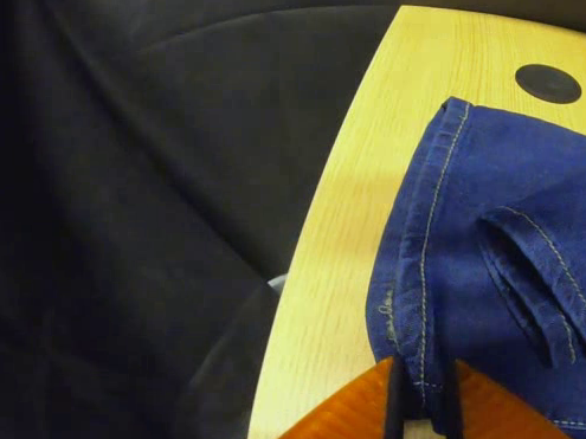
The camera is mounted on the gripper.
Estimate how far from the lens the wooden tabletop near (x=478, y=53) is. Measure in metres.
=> Roughly 0.261 m.
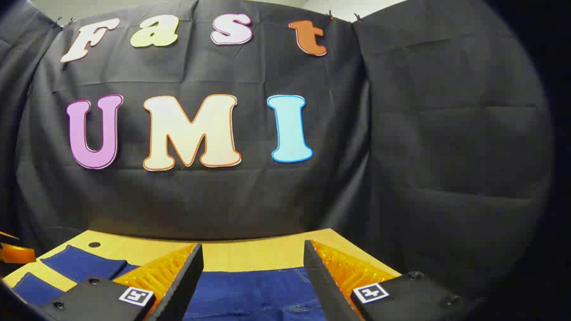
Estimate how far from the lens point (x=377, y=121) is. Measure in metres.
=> Roughly 0.975 m.
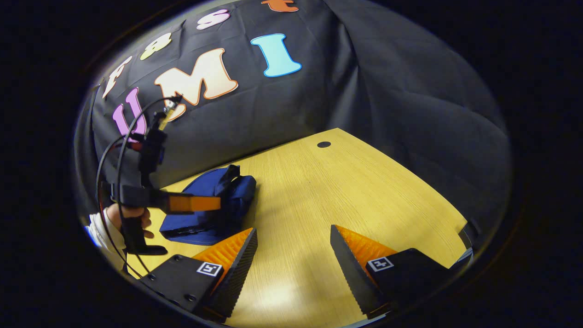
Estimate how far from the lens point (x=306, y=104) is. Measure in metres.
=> Roughly 0.626 m.
